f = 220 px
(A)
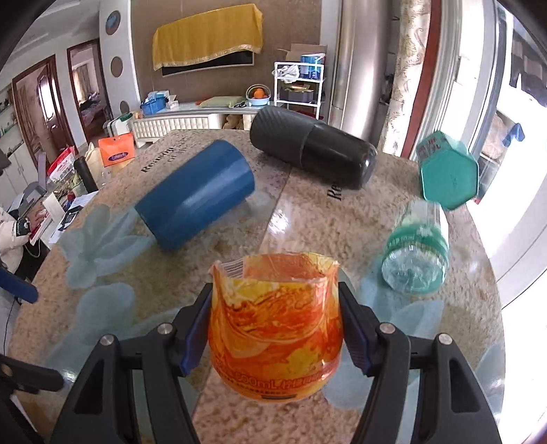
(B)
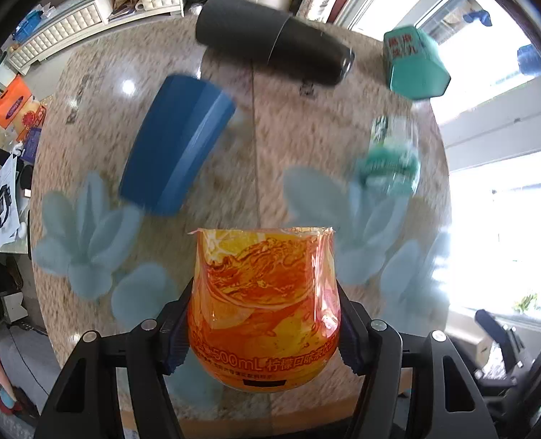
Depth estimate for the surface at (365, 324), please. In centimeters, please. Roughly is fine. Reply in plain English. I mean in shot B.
The picture puts the surface at (365, 324) at a depth of 7 cm.
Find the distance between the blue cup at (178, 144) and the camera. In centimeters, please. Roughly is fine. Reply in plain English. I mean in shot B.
The distance from the camera to the blue cup at (178, 144) is 16 cm.
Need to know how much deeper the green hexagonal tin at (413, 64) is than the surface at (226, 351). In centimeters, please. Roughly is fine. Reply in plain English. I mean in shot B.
The extra depth of the green hexagonal tin at (413, 64) over the surface at (226, 351) is 14 cm.
